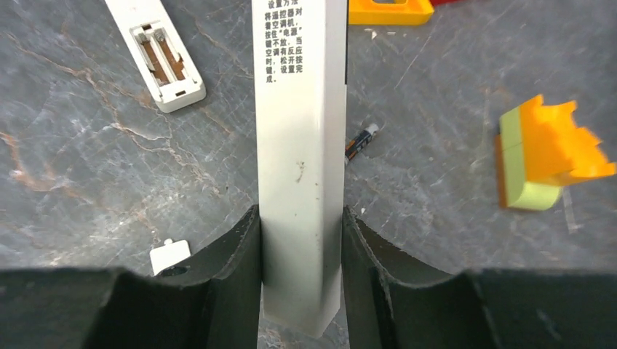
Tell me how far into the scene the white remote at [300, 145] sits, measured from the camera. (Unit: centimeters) The camera is 11.1 cm from the white remote at [300, 145].
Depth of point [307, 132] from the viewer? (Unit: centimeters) Approximately 11.0 cm.
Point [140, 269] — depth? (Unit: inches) Around 7.8 in.
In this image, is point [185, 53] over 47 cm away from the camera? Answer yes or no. No
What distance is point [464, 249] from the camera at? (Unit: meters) Depth: 0.252 m.
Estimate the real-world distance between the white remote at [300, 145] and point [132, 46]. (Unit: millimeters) I'd say 175 mm.
